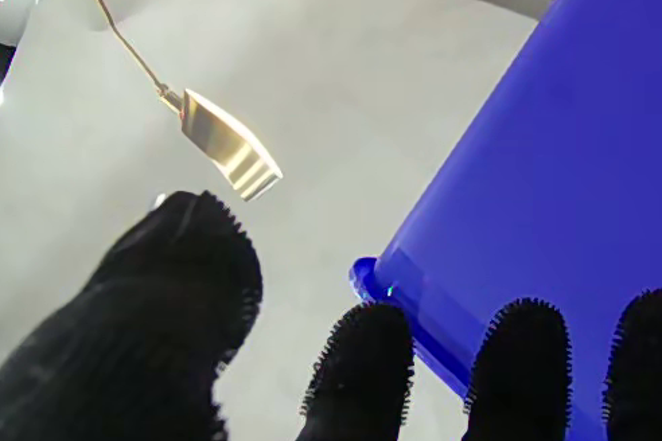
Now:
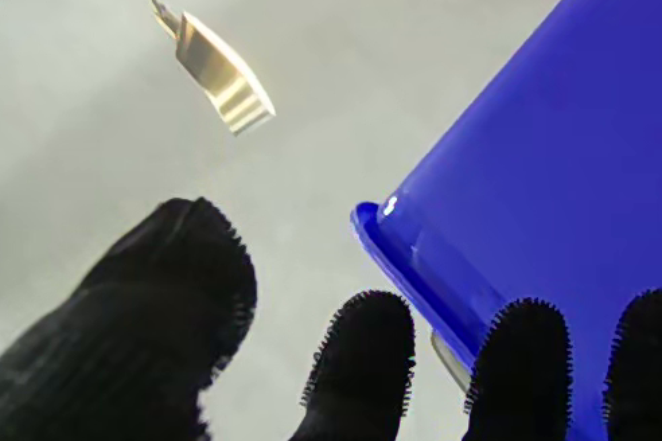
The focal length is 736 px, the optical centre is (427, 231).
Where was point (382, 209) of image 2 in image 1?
[380, 259]
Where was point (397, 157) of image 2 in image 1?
[403, 204]
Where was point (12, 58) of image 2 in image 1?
[30, 150]
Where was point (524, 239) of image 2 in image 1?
[511, 280]
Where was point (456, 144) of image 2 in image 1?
[440, 196]
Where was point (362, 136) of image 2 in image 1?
[367, 187]
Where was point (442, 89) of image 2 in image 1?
[437, 133]
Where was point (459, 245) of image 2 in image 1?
[452, 291]
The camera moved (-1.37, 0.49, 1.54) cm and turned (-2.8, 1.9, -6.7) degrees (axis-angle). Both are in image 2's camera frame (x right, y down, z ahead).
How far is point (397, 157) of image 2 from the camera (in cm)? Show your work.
In image 1: (403, 204)
Lens distortion: small
Without the rotation = (403, 204) rotated by (2.8, -1.9, 6.7) degrees = (384, 164)
Parallax in x = 384 - 397 = -13 px
Pixels from centre = 384 - 427 = -43 px
Depth = (focal length × move right - pixels from centre × move ahead) / parallax = (736 × (-1.37) - (-43) × 1.54) / (-13) = (-1008.32 - (-66.22)) / (-13) = -942.1 / (-13) = 72.5 cm
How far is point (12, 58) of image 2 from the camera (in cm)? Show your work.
In image 1: (30, 150)
Lens distortion: small
Without the rotation = (30, 150) rotated by (2.8, -1.9, 6.7) degrees = (9, 63)
Parallax in y = 63 - 58 = 5 px, too small to triangulate
Estimated depth ≈ 96.6 cm
